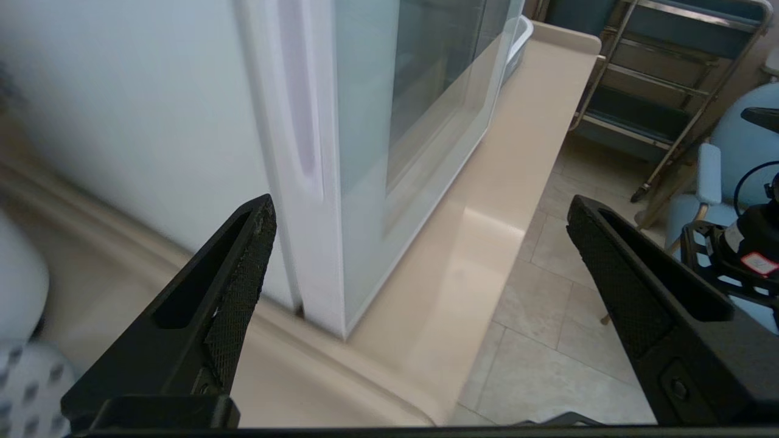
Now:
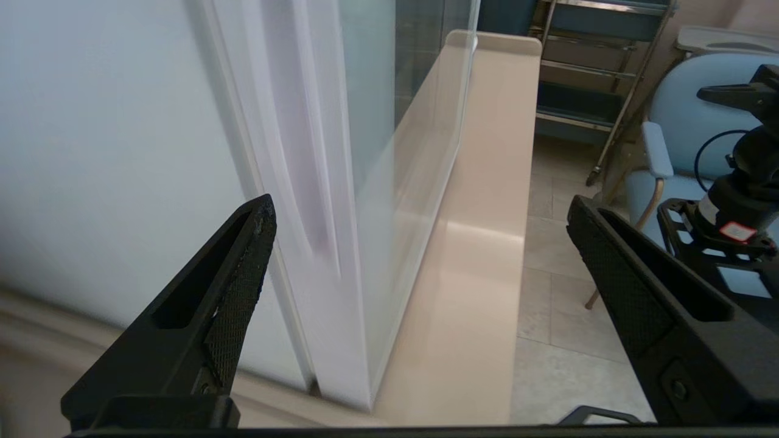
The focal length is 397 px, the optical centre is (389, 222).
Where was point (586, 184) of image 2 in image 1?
[631, 200]
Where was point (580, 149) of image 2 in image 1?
[633, 164]
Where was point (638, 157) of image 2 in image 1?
[690, 179]
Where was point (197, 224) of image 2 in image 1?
[218, 140]
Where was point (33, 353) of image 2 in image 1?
[83, 237]
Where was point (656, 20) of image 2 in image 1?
[745, 37]
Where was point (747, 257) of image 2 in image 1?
[766, 291]
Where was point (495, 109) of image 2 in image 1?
[535, 101]
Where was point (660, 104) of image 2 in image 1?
[726, 128]
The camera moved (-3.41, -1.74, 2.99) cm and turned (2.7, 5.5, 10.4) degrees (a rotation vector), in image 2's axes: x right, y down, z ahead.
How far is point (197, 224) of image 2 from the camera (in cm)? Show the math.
In image 1: (218, 140)
Lens distortion: small
Corrected for the turn = (218, 140) rotated by (-2.7, -5.5, -10.4) degrees = (161, 193)
Shift in x = 161 − 197 = -36 px
Pixels from centre = 161 − 389 = -228 px
Depth = (focal length × move right − pixels from centre × move ahead) / shift = (397 × (-3.41) − (-228) × 2.99) / (-36) = (-1353.77 − (-681.72)) / (-36) = -672.05 / (-36) = 18.7 cm
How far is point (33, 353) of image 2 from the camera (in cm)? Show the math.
In image 1: (83, 237)
Lens distortion: small
Corrected for the turn = (83, 237) rotated by (-2.7, -5.5, -10.4) degrees = (26, 322)
Shift in y = 322 − 353 = -31 px
Pixels from centre = 322 − 222 = 100 px
Depth = (focal length × move down − pixels from centre × move ahead) / shift = (397 × (-1.74) − 100 × 2.99) / (-31) = (-690.78 − 299) / (-31) = -989.78 / (-31) = 31.9 cm
